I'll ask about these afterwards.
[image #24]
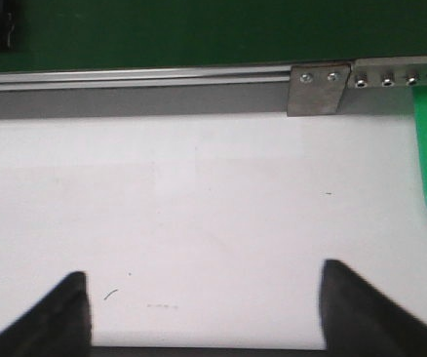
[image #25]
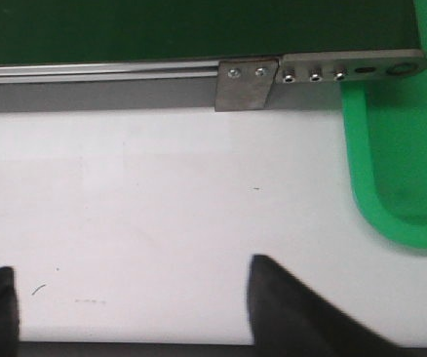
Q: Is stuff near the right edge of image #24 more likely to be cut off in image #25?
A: no
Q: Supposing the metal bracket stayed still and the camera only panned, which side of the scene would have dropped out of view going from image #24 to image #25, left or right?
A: left
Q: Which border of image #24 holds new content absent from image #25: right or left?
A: left
